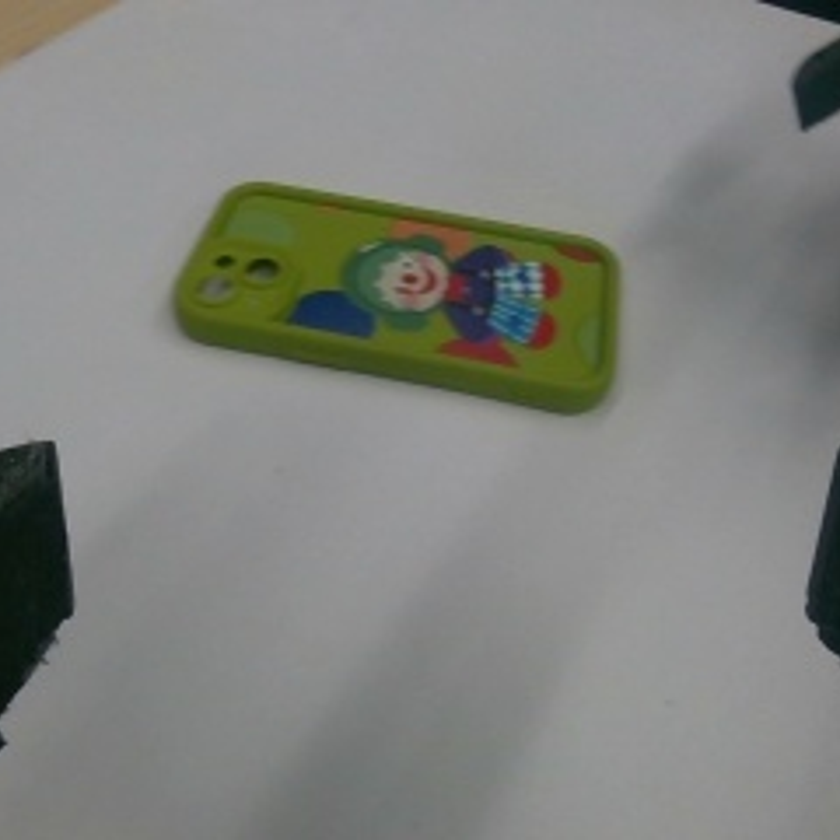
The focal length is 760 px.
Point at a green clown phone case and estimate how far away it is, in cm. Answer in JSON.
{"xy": [351, 285], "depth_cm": 26.2}
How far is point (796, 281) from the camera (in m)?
0.288
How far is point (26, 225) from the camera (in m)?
0.290
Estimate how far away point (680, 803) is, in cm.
17.9
